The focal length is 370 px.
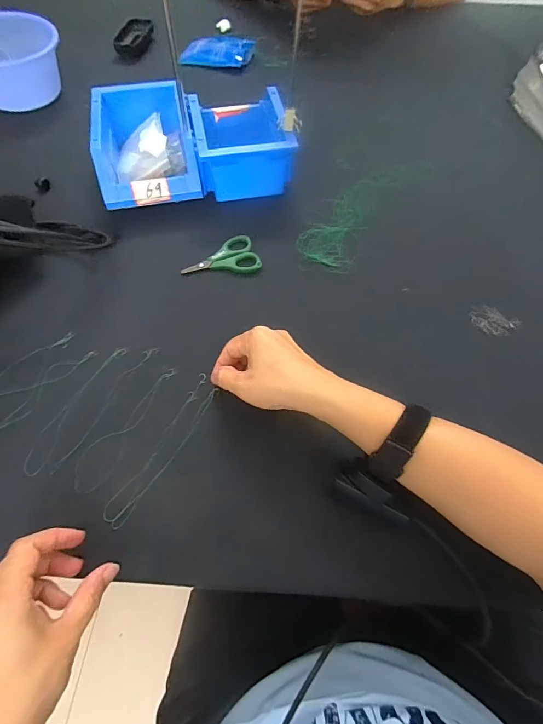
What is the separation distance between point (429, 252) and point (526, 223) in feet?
0.505

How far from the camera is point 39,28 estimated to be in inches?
23.53

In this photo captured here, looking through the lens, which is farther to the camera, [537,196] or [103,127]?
[537,196]

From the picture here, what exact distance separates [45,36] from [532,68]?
2.680 ft

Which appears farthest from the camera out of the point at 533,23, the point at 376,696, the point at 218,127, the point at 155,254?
the point at 533,23

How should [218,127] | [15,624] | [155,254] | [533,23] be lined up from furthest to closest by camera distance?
[533,23] → [218,127] → [155,254] → [15,624]

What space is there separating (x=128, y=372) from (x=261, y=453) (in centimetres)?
16.7

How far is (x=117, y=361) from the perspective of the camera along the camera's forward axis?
1.318 ft

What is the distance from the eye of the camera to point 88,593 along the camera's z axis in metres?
0.272

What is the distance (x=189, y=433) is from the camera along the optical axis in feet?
1.204

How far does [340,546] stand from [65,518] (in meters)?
0.251

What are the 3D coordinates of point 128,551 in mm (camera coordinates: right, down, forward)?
(-126, 166, 322)

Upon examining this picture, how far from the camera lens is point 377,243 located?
73.9 centimetres

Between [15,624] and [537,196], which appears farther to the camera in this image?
[537,196]

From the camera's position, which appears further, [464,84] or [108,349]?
[464,84]

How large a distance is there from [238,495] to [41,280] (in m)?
0.350

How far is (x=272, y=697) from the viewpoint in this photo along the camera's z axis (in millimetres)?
342

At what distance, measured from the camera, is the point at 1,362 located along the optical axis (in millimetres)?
395

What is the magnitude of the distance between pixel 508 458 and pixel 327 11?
0.946m

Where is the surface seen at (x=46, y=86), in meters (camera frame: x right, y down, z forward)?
(-0.382, -0.467, 0.623)

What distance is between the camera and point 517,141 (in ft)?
2.140

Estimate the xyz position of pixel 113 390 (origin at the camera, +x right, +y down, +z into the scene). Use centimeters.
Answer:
(-16.5, 2.9, 38.3)

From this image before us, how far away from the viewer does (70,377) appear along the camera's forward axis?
38.7 centimetres
